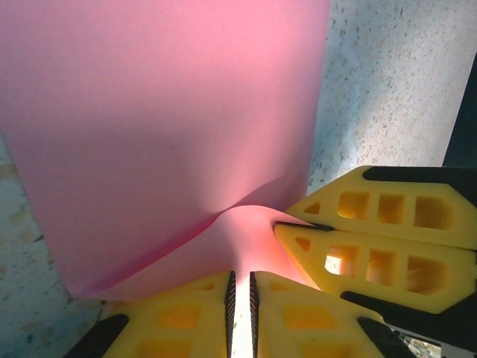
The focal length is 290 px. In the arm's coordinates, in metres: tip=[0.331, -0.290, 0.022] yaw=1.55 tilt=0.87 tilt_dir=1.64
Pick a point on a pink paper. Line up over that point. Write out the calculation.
Pink paper: pixel (154, 115)
Going straight down, the gripper lands at: (221, 272)
Offset right in the picture ≈ -0.018 m
Offset up in the picture ≈ 0.056 m
Picture right, in the arm's axes = (cos(yaw), sin(yaw)) = (cos(1.55), sin(1.55)) = (0.021, 1.000)
Picture up, in the arm's axes = (-sin(yaw), cos(yaw)) = (-1.000, 0.021)
Move = offset right * picture right + offset up * picture up = -0.018 * (0.021, 1.000) + 0.056 * (-1.000, 0.021) = (-0.056, -0.017) m
Target = tip + move = (0.331, -0.290) + (-0.056, -0.017) = (0.275, -0.307) m
Length of the move = sqrt((-0.056)^2 + (-0.017)^2) = 0.059 m
Lined up already (within 0.02 m)? 0.059 >= 0.02, so no
